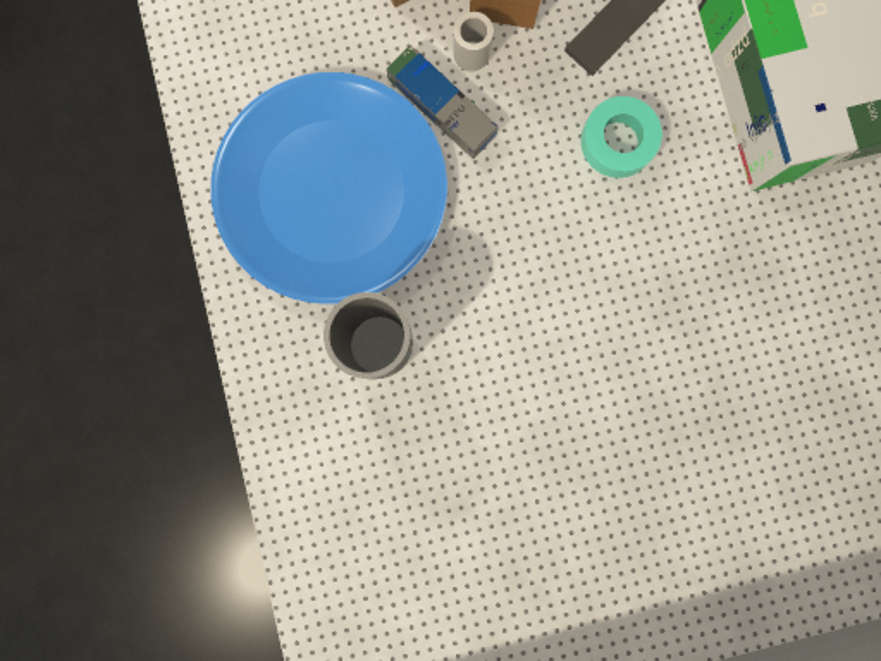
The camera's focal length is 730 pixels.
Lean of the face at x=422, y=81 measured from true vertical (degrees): 90°
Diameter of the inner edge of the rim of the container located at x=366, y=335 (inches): 2.0 in
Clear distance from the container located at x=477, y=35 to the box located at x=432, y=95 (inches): 0.8 in
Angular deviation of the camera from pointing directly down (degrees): 5°
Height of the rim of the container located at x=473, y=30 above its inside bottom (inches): 1.5 in
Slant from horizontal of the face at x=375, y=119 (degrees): 21°
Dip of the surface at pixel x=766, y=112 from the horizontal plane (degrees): 89°
